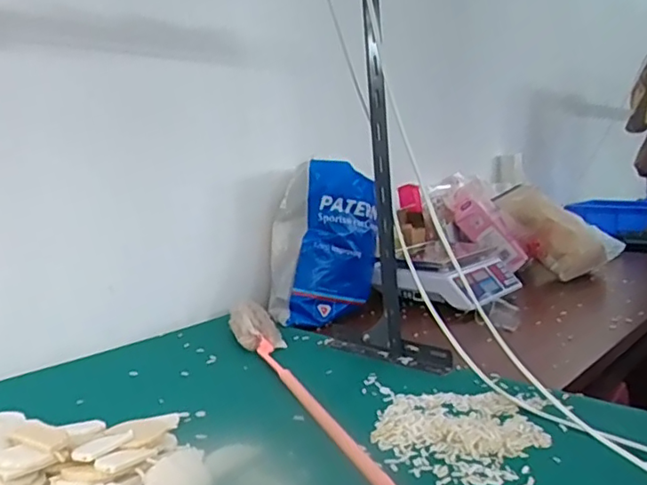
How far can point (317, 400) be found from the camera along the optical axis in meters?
0.784

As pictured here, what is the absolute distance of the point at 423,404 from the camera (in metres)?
0.761

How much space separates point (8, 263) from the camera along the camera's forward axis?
3.223 feet

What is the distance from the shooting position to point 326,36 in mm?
1118

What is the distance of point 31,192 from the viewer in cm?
100.9

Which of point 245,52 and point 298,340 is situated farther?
point 245,52

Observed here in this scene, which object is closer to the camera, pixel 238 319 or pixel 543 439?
pixel 543 439

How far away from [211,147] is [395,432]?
70.7 centimetres

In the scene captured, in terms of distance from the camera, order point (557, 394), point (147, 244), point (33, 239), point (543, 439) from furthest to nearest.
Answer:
1. point (147, 244)
2. point (33, 239)
3. point (557, 394)
4. point (543, 439)

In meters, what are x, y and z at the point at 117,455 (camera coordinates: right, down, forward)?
(-0.214, 0.222, 0.601)

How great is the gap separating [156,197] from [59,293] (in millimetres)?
250

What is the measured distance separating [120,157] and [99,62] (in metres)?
0.173

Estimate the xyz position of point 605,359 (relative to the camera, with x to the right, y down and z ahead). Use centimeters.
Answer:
(55.0, 22.8, 112.7)

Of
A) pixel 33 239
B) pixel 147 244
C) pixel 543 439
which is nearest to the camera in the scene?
pixel 543 439

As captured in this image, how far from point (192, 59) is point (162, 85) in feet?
0.279

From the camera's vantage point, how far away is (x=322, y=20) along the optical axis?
1.107m

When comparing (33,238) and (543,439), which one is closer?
(543,439)

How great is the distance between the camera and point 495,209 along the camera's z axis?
1.605 meters

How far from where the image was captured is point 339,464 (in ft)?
2.035

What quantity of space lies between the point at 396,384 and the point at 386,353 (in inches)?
4.80

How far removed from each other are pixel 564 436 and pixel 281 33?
35.69 inches

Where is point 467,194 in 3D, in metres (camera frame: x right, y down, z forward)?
(0.407, -0.134, 1.629)

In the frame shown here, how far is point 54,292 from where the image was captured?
1.005 metres
